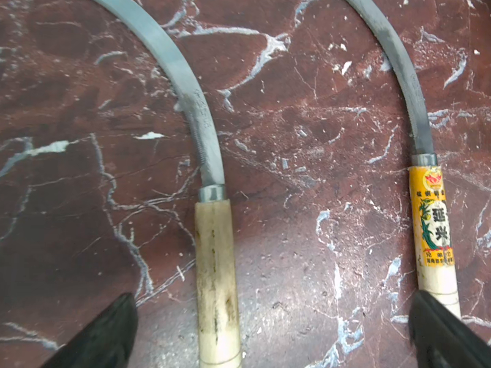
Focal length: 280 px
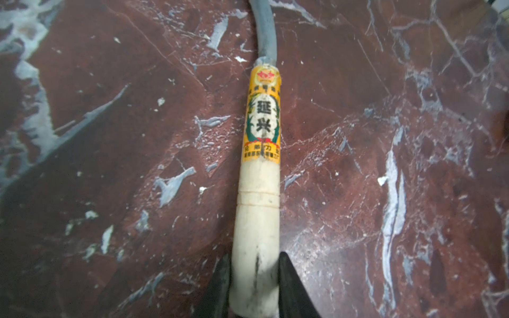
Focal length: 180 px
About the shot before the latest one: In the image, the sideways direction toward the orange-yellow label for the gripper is right.
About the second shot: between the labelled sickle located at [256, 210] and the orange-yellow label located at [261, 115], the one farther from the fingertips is the orange-yellow label.
